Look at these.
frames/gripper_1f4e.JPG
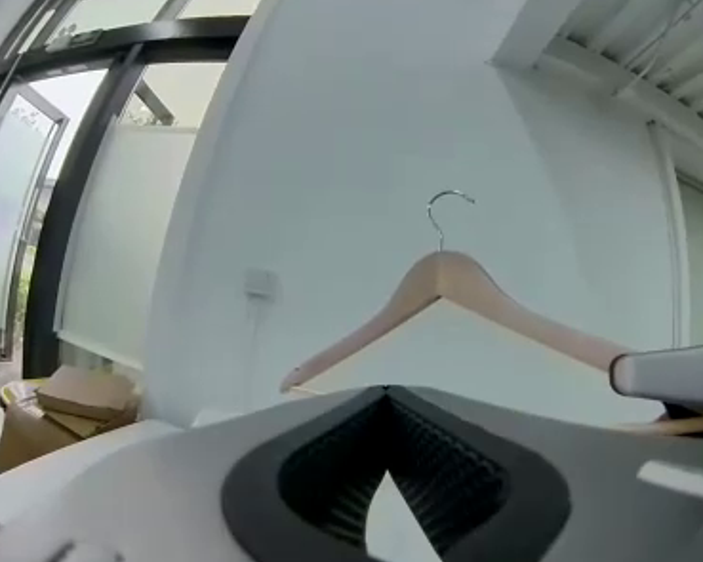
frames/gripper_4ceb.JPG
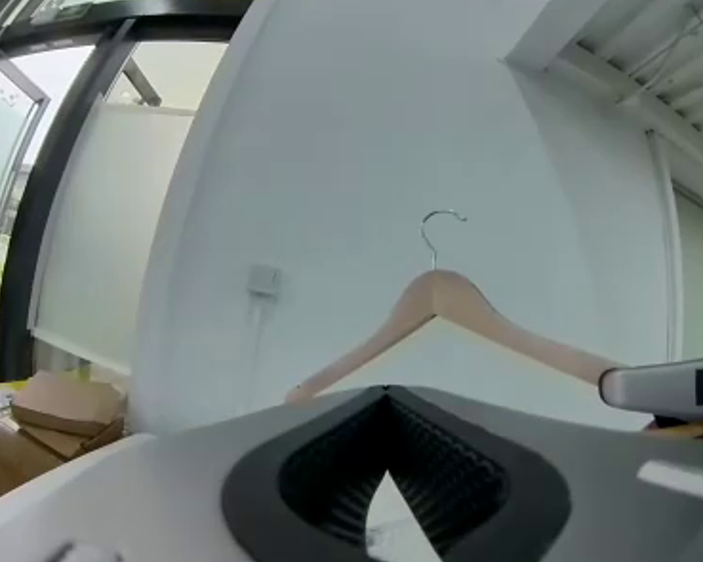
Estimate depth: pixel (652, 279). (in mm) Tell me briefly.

About 1016 millimetres from the camera.

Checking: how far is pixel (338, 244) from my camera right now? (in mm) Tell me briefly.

892 millimetres or so.

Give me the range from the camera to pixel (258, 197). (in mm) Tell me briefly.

The depth is 885 millimetres.

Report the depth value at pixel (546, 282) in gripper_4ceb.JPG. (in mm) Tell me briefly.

Looks like 937 millimetres.

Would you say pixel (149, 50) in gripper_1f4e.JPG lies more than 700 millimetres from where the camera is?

Yes.

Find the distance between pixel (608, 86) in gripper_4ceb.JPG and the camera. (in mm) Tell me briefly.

971 millimetres.

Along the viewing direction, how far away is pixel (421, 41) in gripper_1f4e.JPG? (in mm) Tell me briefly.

Its depth is about 1064 millimetres.

